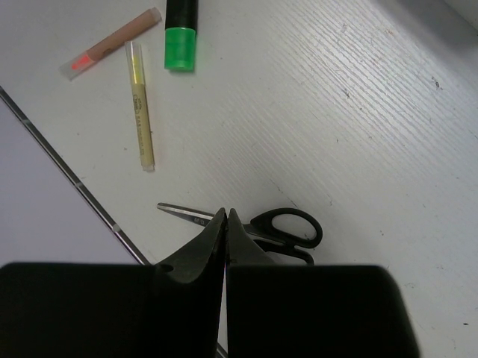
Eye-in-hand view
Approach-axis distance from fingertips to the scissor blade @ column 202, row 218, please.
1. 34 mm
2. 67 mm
2
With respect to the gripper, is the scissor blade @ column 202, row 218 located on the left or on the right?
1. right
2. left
2
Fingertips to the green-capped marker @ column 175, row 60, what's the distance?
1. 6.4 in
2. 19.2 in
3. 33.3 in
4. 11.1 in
1
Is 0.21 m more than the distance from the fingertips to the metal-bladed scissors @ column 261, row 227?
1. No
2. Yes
2
